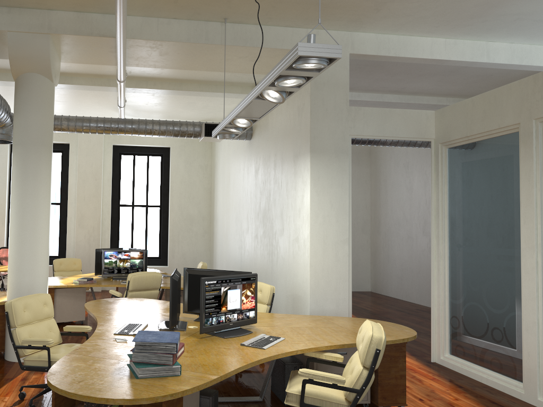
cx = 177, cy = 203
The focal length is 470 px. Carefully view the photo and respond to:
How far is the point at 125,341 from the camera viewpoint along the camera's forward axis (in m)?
4.10

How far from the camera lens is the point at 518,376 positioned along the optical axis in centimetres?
509

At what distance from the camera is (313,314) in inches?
241

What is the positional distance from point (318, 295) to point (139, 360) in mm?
3596

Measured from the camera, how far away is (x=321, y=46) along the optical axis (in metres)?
3.08

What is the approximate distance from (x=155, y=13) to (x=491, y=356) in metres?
5.76

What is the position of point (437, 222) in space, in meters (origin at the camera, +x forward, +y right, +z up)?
(6.35, 3.51, -0.25)

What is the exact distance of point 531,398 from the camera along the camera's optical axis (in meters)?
4.83

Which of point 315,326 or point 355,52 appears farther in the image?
point 355,52

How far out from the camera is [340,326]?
16.2 feet

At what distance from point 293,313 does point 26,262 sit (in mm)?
3719

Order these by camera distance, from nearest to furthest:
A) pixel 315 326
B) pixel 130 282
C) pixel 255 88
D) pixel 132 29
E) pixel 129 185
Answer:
pixel 255 88
pixel 315 326
pixel 132 29
pixel 130 282
pixel 129 185

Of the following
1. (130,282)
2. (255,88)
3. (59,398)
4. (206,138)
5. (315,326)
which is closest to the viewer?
(59,398)

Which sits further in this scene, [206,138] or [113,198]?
[113,198]

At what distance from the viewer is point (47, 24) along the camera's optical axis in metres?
5.89

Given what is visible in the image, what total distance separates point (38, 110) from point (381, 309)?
849 centimetres

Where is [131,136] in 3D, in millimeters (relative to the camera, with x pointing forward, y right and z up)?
(12887, -1255, 1838)

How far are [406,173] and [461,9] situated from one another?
6.85 m

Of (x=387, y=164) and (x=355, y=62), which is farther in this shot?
(x=387, y=164)

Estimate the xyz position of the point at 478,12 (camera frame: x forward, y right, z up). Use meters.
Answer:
(5.75, 3.68, 2.33)

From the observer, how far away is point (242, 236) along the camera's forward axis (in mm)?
9621

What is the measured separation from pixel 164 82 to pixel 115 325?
5329mm

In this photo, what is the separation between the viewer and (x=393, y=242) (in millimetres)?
12407
